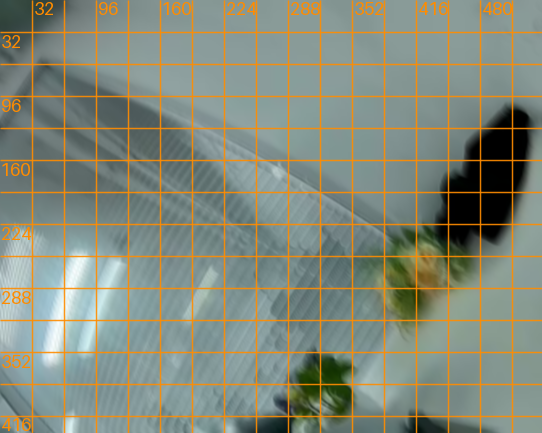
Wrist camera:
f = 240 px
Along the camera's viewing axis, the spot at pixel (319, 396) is 8.6 in out.
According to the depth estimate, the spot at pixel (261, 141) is 22.1 in from the camera.
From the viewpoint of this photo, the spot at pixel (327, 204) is 21.3 in away.
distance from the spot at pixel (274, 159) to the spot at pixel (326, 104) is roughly 6.7 in
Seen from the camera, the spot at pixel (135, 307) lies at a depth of 22.0 in.
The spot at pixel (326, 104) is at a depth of 21.7 in.
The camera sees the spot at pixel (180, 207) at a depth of 24.0 in.
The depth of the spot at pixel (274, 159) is 21.5 in.
